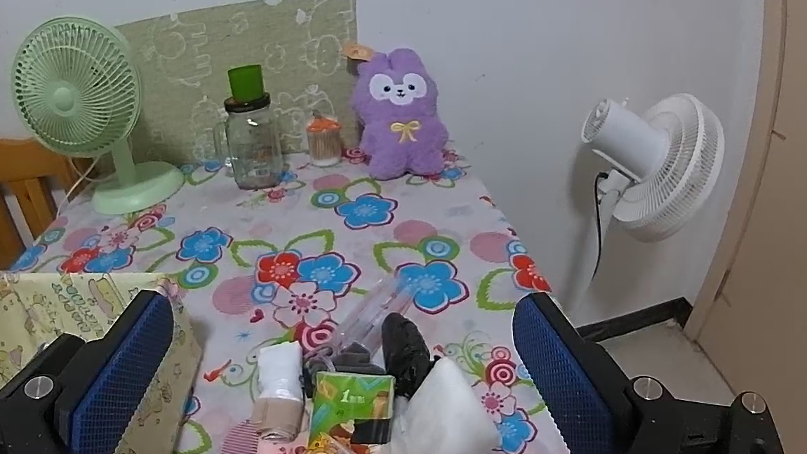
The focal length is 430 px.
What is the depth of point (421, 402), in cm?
25.0
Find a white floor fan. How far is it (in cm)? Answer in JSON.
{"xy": [667, 151], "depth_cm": 60.9}
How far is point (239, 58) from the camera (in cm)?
73.5
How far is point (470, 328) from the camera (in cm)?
37.2
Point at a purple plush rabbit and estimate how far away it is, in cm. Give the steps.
Location: (394, 95)
Endpoints: (363, 122), (437, 107)
Size in the image = sqrt((437 - 363)^2 + (122 - 107)^2) = 76 px
Real size ≈ 12.1 cm
Distance = focal length * real size / size in the image = 430 * 12.1 / 76 = 68.5 cm
